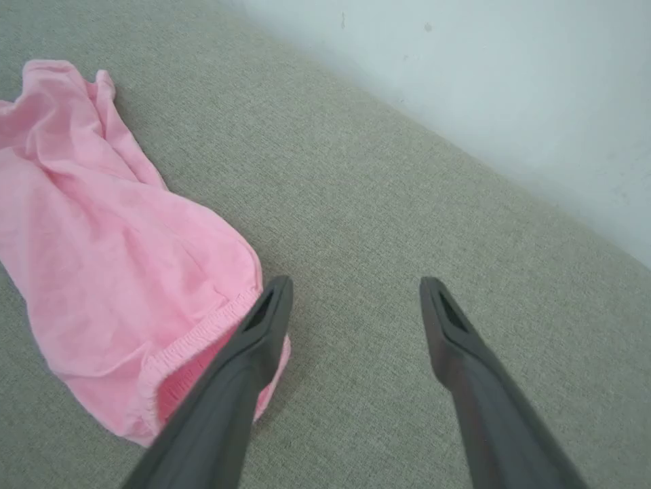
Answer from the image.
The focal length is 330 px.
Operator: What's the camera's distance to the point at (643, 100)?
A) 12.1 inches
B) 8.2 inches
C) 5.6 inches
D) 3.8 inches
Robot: A
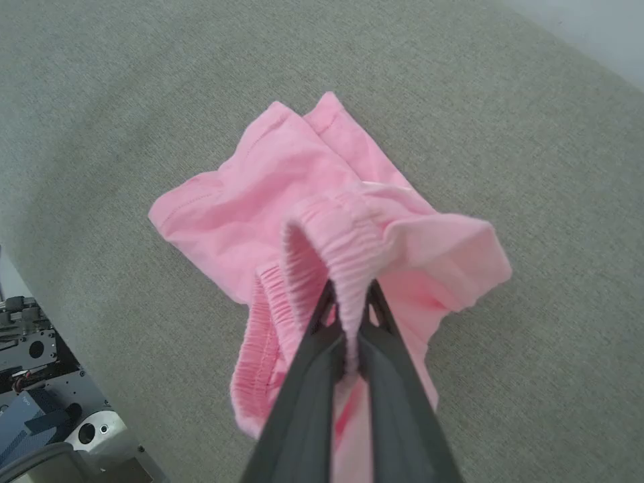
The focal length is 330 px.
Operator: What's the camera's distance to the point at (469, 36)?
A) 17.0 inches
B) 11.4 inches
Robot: B
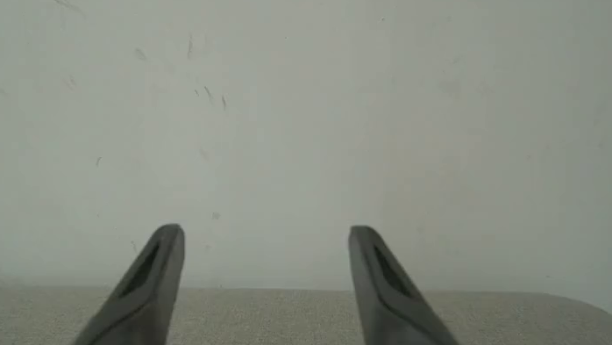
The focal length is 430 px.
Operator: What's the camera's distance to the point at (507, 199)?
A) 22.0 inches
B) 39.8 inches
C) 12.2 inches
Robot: A
